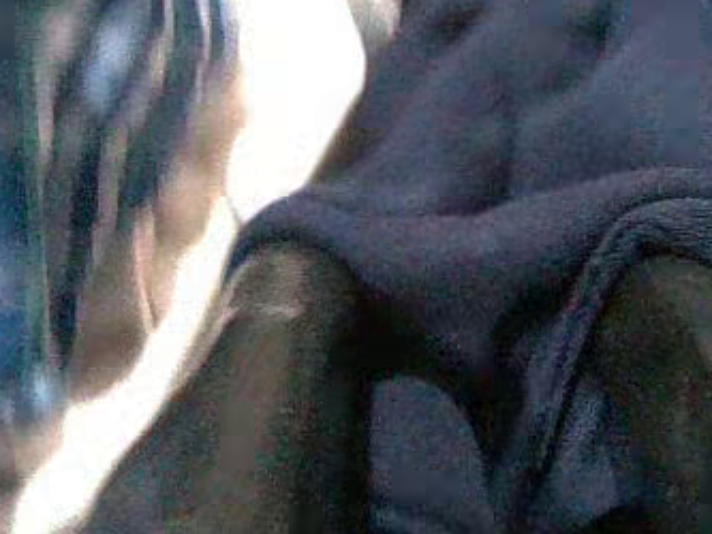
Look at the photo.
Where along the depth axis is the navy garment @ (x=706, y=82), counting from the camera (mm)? The navy garment @ (x=706, y=82) sits 121 mm from the camera.
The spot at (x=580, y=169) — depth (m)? In this image, the depth of the spot at (x=580, y=169) is roughly 0.113 m.
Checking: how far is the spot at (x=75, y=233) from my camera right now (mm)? The spot at (x=75, y=233) appears at a camera distance of 108 mm.
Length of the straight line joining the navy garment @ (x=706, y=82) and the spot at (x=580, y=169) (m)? The straight-line distance between the navy garment @ (x=706, y=82) and the spot at (x=580, y=169) is 0.026 m.
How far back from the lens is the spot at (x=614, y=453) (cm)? The distance between the lens and the spot at (x=614, y=453) is 8.8 cm.
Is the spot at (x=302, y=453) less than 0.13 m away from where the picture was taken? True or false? True
